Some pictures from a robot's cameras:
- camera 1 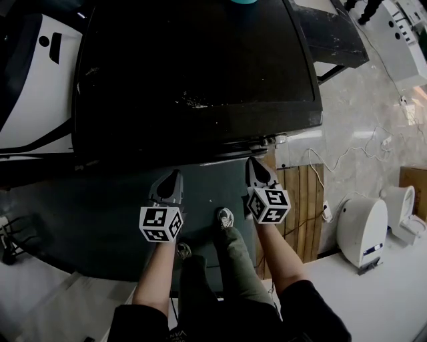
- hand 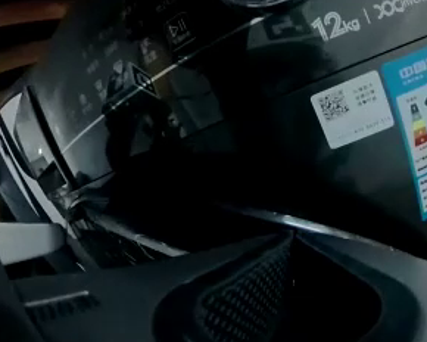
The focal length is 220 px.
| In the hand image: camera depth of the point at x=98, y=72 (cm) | 16.3 |
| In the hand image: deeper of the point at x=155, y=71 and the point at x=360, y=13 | point at x=155, y=71 |
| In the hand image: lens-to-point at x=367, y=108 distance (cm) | 8.9 |
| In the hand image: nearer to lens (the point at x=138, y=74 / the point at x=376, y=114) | point at x=376, y=114 |
